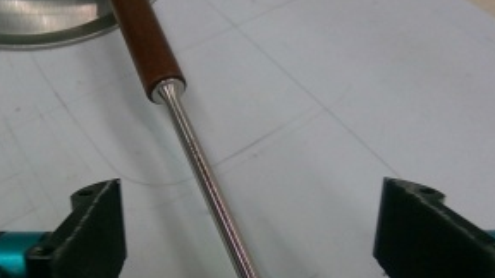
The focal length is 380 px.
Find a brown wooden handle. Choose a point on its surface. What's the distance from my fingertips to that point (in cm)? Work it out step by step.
Where the fingertips would meet: pixel (240, 210), depth ≈ 11.2 cm
Brown wooden handle: pixel (157, 66), depth ≈ 15.0 cm
Ahead = object depth - fingertip depth = 15.0 - 11.2 = 3.8 cm
Right of the fingertips ≈ -3.0 cm
Down from the fingertips ≈ -5.6 cm
Total distance = √(ahead² + right² + down²) = √(3.8² + (-3.0)² + (-5.6)²) = 7.4 cm
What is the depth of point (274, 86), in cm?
18.3
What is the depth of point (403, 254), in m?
0.092
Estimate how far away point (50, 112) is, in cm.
17.1
